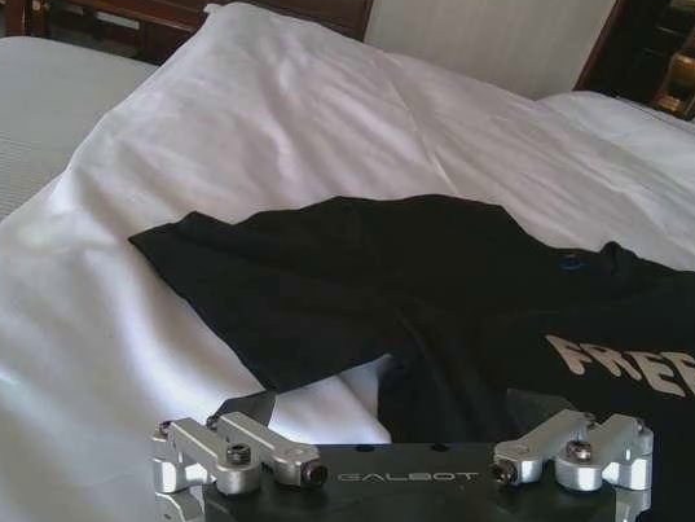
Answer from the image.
1. Which is nearer in depth, the spot at pixel (342, 55) or the spot at pixel (346, 20)?
the spot at pixel (342, 55)
2. Which is nearer in depth, the spot at pixel (357, 220) or the spot at pixel (289, 47)?
the spot at pixel (357, 220)
3. Which is nearer in depth, the spot at pixel (328, 165) or the spot at pixel (172, 251)?
the spot at pixel (172, 251)
